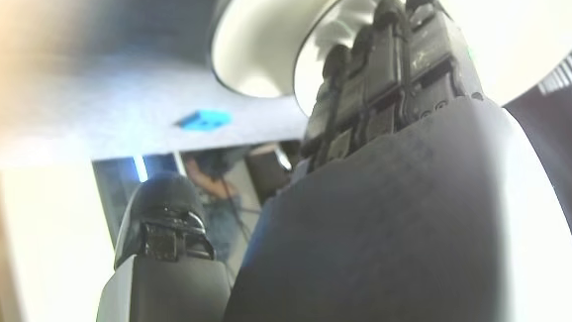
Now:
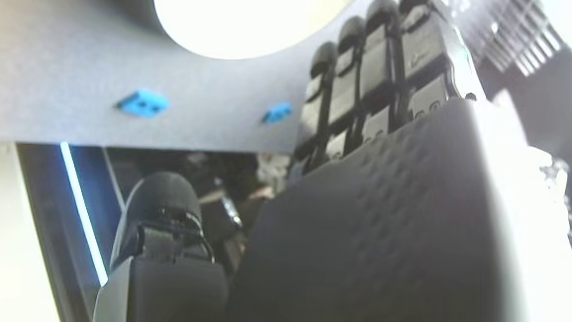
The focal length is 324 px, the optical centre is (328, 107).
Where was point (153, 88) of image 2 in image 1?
[216, 106]
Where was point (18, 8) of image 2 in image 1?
[42, 60]
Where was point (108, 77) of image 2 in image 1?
[165, 104]
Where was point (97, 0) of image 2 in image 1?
[144, 38]
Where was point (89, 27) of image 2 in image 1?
[137, 65]
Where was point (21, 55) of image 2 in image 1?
[59, 101]
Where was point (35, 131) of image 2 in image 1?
[90, 154]
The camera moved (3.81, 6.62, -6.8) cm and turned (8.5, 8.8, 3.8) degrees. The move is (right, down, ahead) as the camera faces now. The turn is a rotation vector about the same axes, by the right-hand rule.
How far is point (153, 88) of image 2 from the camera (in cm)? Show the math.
Same point in image 1: (216, 106)
Lens distortion: small
With the camera's turn undone = (216, 106) rotated by (-8.5, -8.8, -3.8) degrees = (157, 166)
Parallax in y = 166 - 88 = 78 px
Pixels from centre = 166 - 107 = 59 px
Depth = (focal length * move down - pixels from centre * move ahead) / parallax = (324 * 6.62 - 59 * (-6.8)) / 78 = (2144.88 - (-401.2)) / 78 = 2546.08 / 78 = 32.6 cm
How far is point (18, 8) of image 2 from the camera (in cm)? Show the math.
Same point in image 1: (42, 60)
Lens distortion: too large to triangulate
Estimated depth ~ 18.7 cm
